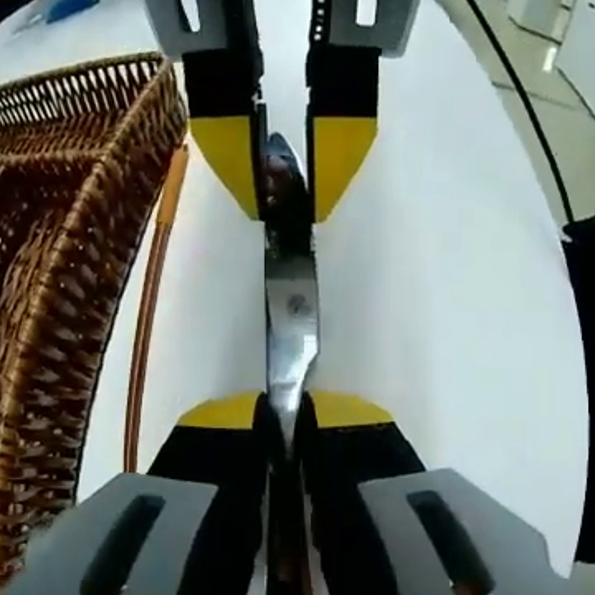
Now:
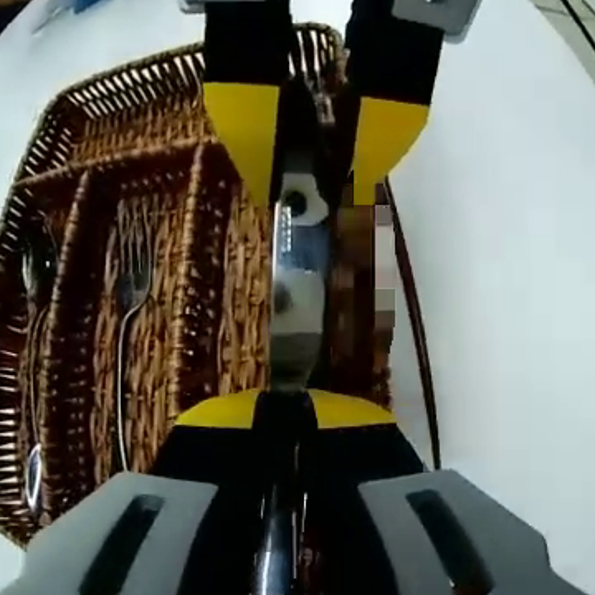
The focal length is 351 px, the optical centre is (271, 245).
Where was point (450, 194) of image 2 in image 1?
[244, 256]
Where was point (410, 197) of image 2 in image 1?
[194, 253]
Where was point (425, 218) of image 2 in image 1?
[199, 280]
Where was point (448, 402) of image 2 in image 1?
hidden
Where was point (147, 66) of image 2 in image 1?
[28, 87]
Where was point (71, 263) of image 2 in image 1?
out of view
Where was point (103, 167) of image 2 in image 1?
out of view
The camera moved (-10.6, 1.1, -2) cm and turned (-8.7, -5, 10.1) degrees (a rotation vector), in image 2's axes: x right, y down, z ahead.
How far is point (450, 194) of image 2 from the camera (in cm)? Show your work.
Match in image 1: (244, 256)
Lens distortion: too large to triangulate
Estimated depth: about 18.8 cm
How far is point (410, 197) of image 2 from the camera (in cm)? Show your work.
Match in image 1: (194, 253)
Lens distortion: too large to triangulate
Estimated depth: about 19.3 cm
